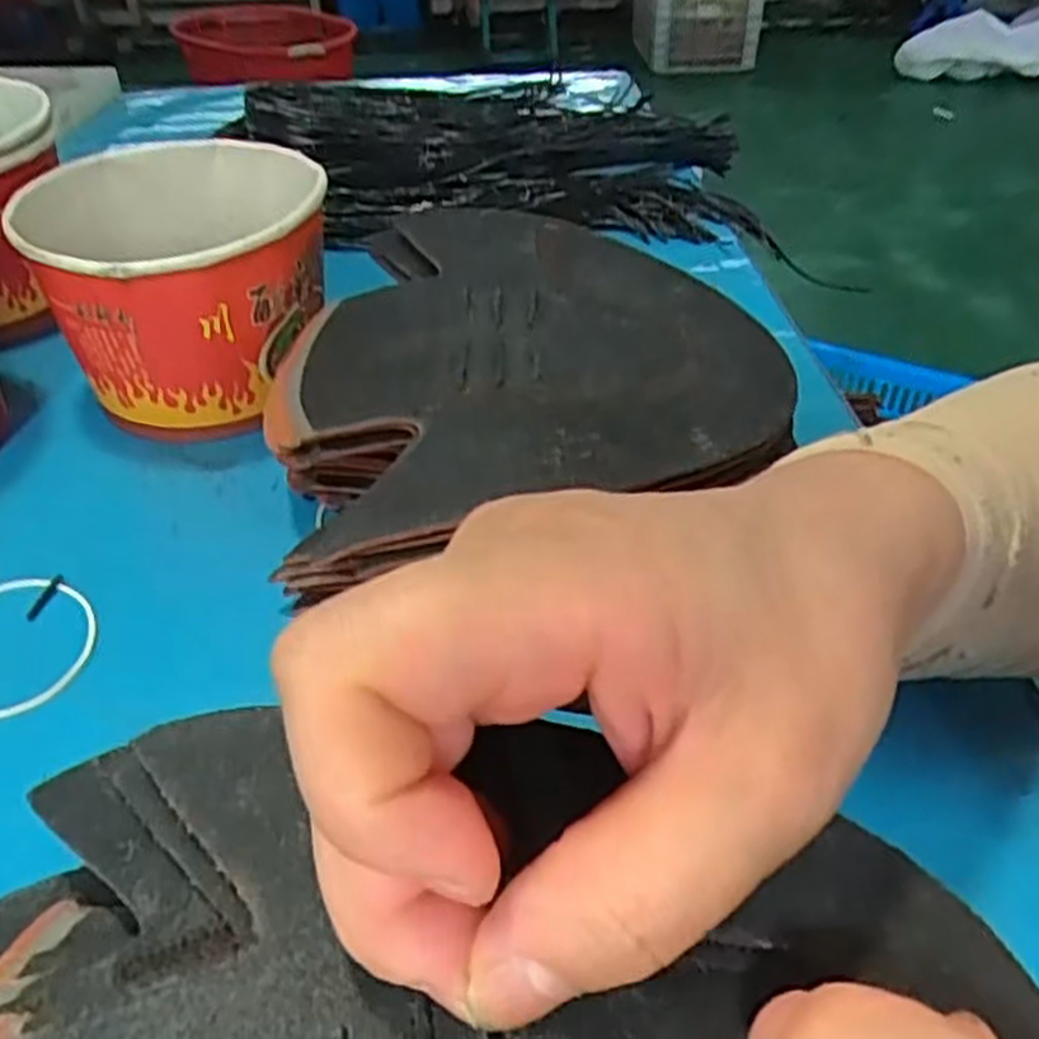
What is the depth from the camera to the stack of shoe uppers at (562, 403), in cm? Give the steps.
Opposite edges: (286, 477), (777, 339)
Real span across the line of sight: about 18.8 cm
Apparent span = sqrt((777 - 286)^2 + (477 - 339)^2) = 510 px
Focal length: about 940 px
Distance = focal length * real span / apparent span = 940 * 18.8 / 510 = 34.7 cm
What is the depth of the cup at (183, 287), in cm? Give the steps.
Opposite edges: (2, 228), (323, 228)
Real span across the line of sight: about 13.1 cm
Apparent span = 323 - 2 = 321 px
Distance = focal length * real span / apparent span = 940 * 13.1 / 321 = 38.4 cm
